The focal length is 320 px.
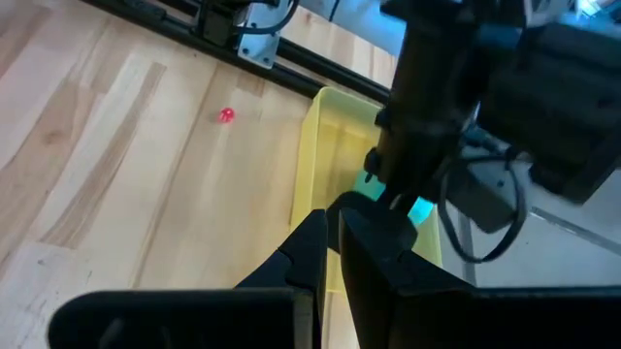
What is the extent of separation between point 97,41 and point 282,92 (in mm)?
235

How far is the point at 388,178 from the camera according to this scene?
0.239m

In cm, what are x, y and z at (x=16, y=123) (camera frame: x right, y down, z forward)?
(-28.4, -4.7, 30.5)

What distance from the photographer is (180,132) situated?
1.227ft

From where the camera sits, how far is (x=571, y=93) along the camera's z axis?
0.451 ft

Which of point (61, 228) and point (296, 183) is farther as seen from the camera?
point (296, 183)

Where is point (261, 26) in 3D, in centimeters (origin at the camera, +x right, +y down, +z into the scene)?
(-6.6, -20.5, 44.3)

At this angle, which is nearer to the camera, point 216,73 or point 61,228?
point 61,228

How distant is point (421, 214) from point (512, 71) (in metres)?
0.267

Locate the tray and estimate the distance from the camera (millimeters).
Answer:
(325,145), 461 millimeters

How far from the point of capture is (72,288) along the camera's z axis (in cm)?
27.7

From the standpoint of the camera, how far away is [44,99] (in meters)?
0.323

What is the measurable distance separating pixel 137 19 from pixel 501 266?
2.026 m

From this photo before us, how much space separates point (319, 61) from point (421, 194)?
1.066 feet

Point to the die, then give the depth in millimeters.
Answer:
[226,115], 397 millimeters

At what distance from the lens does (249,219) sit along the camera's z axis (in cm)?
37.2

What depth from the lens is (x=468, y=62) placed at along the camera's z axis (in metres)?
0.173

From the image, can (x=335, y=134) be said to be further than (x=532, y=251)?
No

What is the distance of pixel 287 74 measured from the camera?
45.8 cm
